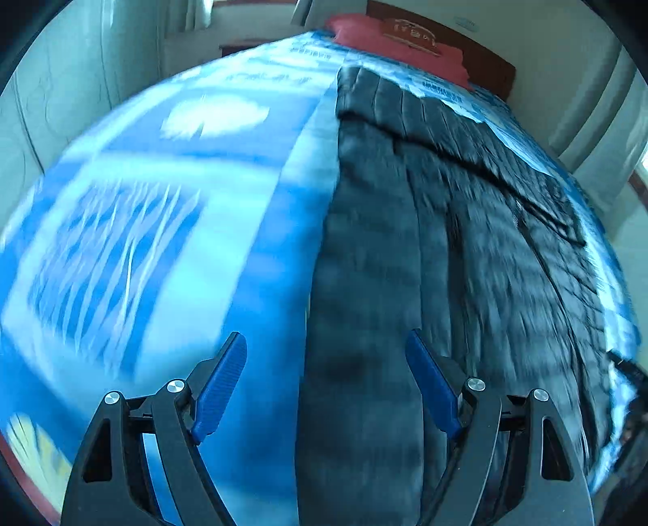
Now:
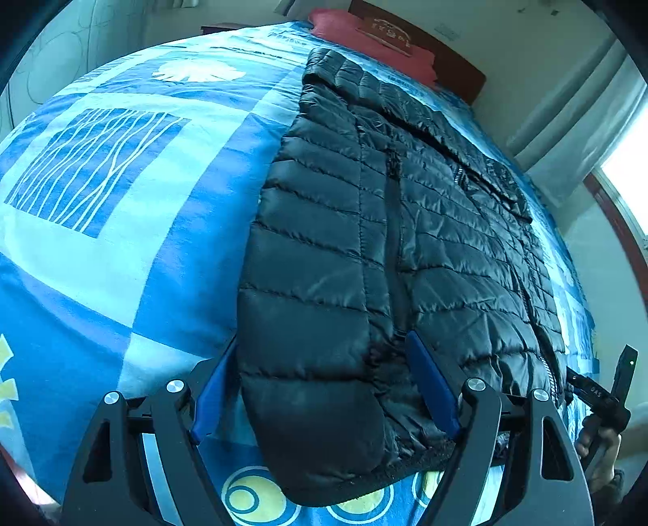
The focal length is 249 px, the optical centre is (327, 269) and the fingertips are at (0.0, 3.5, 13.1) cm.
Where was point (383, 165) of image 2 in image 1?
[444, 237]
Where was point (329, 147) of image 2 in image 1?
[381, 225]
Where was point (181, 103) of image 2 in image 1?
[197, 171]
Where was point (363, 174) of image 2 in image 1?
[424, 259]
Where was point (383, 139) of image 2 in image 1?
[440, 194]
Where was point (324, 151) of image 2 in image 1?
[377, 234]
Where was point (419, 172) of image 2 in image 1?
[483, 233]
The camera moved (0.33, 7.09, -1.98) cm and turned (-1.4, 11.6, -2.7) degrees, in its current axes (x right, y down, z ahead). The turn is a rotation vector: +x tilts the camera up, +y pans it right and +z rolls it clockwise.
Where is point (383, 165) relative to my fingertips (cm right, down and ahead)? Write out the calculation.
Same point in image 1: (444, 237)
Lens distortion: too large to triangulate
Depth by eye ≈ 22.2 cm
Right of the camera ≈ 5.5 cm
Down from the camera ≈ -10.2 cm
From the fingertips = (right, down, depth) − fingertips = (5.5, -10.2, 22.2) − (0.0, 3.5, 13.1) = (5.5, -13.7, 9.1) cm
Would the fingertips close on that exact spot? no
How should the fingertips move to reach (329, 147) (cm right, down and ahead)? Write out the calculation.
Same point in image 1: (381, 225)
Lens distortion: too large to triangulate
Depth by eye ≈ 19.8 cm
Right of the camera ≈ 0.2 cm
Down from the camera ≈ -10.6 cm
From the fingertips = (right, down, depth) − fingertips = (0.2, -10.6, 19.8) − (0.0, 3.5, 13.1) = (0.2, -14.1, 6.7) cm
Would the fingertips close on that exact spot? no
